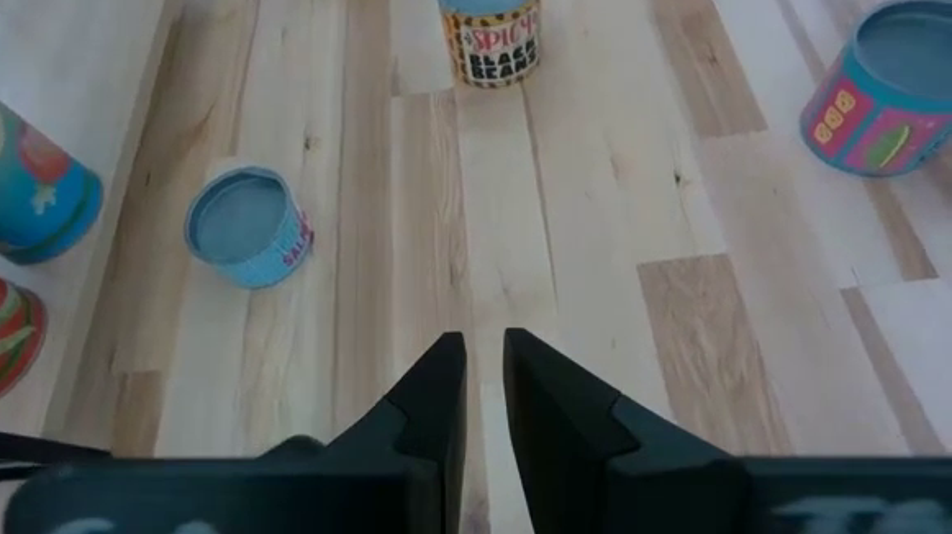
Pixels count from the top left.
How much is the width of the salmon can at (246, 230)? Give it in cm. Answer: The estimated width of the salmon can at (246, 230) is 7.4 centimeters.
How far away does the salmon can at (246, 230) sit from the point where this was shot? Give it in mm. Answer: Along the camera's viewing axis, the salmon can at (246, 230) is 307 millimeters out.
